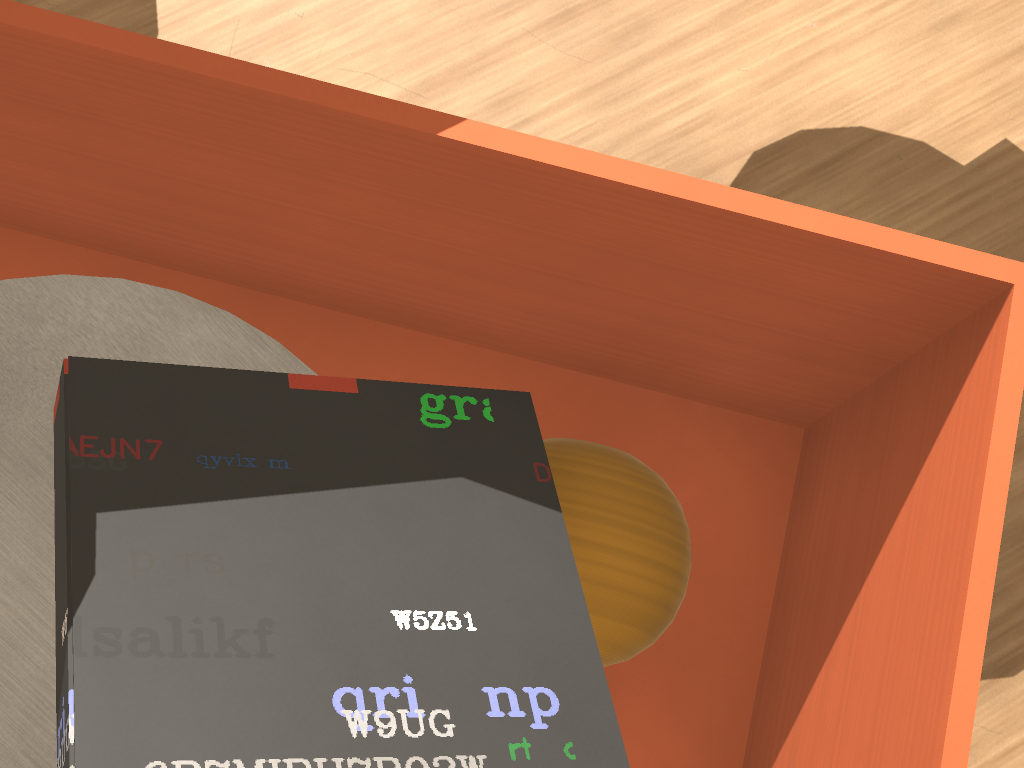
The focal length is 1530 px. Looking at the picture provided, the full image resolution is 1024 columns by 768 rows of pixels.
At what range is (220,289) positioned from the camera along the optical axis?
50.8 centimetres

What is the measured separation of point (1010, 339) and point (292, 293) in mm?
239

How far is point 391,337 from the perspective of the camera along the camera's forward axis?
51.0 cm

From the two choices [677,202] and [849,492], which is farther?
[849,492]

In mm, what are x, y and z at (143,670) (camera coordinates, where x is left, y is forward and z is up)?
(81, 336, -63)

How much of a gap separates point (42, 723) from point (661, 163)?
277 millimetres

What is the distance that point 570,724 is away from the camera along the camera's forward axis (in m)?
0.365

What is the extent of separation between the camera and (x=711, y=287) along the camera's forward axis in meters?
0.406

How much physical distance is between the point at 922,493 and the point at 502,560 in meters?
0.107

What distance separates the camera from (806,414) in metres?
0.501

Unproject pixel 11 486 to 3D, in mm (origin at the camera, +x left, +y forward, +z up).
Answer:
(137, 419, -28)

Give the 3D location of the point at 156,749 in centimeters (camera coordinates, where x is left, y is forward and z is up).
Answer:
(7.5, 32.5, -7.7)

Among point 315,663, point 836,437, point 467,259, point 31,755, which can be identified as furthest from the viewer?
point 836,437

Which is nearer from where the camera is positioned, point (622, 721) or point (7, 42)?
point (7, 42)

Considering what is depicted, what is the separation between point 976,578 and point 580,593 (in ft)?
0.331

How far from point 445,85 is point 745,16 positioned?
0.371 ft

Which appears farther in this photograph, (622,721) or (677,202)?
(622,721)

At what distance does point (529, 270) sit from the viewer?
0.426m

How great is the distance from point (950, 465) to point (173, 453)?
0.621 feet

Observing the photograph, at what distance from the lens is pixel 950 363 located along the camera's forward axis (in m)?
0.388

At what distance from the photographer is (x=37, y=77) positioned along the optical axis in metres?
0.372

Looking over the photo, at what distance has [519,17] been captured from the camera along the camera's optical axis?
545 millimetres

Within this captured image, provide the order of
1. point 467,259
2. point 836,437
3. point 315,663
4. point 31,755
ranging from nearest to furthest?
point 315,663
point 31,755
point 467,259
point 836,437
